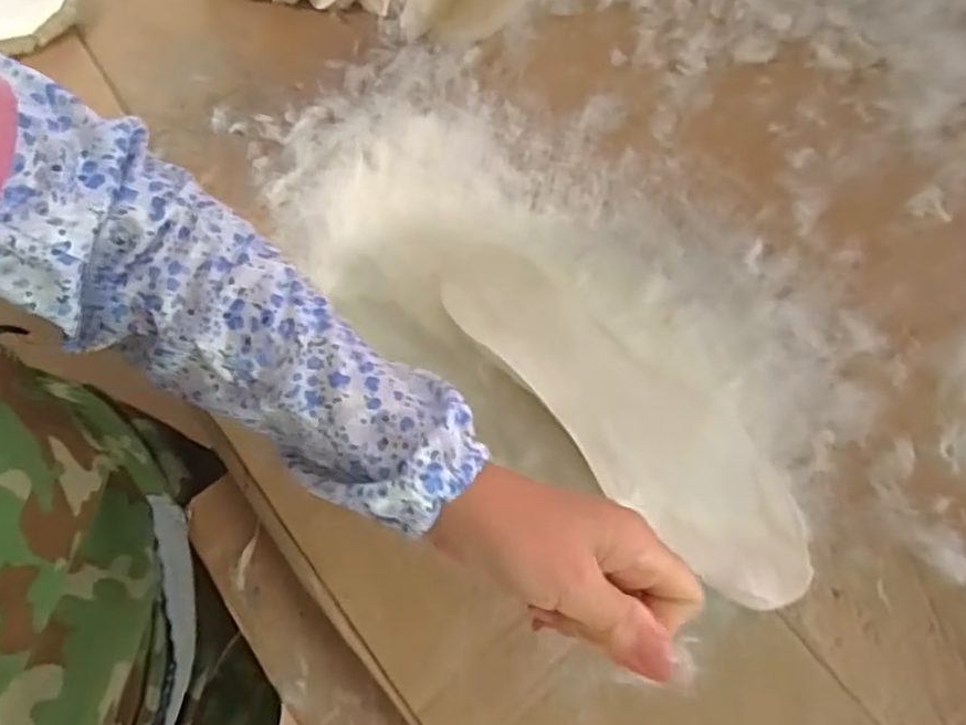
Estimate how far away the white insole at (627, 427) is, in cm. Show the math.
Edges: (460, 262), (811, 578)
Real size ~ 29.3 cm
Size in pixels = sqrt((811 - 460)**2 + (578 - 262)**2) = 472 px
Focal length ~ 720 px
Distance = focal length * real size / size in pixels = 720 * 29.3 / 472 = 44.7 cm
